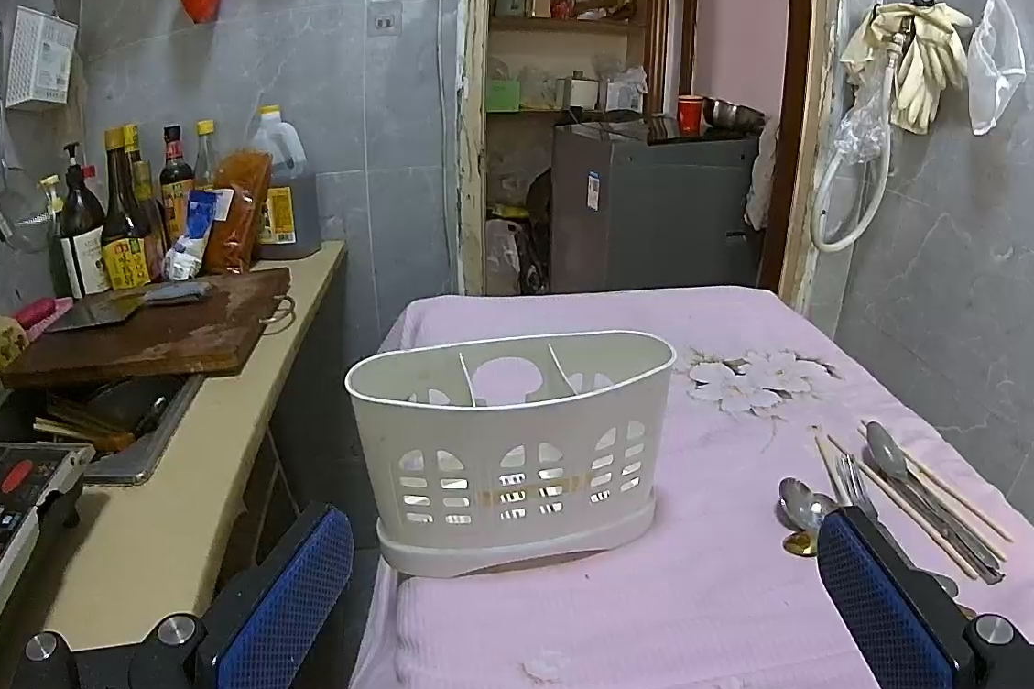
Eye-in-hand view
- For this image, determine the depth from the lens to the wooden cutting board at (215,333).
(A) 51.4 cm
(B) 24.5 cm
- (A)
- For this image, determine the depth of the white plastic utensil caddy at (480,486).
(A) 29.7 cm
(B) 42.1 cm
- (A)
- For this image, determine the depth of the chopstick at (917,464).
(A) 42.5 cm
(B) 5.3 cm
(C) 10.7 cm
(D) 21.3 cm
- (A)
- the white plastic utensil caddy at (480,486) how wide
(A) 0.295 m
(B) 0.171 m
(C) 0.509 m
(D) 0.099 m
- (B)
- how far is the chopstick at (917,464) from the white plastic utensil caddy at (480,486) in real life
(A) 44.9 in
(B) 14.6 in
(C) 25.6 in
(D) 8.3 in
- (B)
